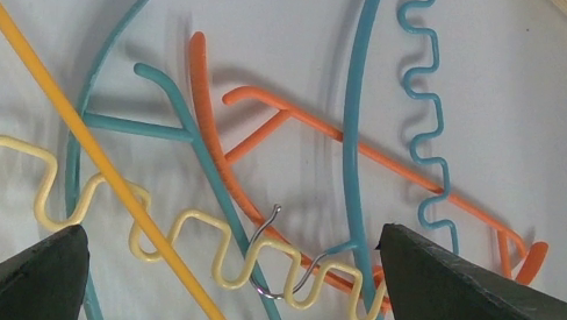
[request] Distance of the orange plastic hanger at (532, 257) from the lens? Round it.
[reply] 45cm
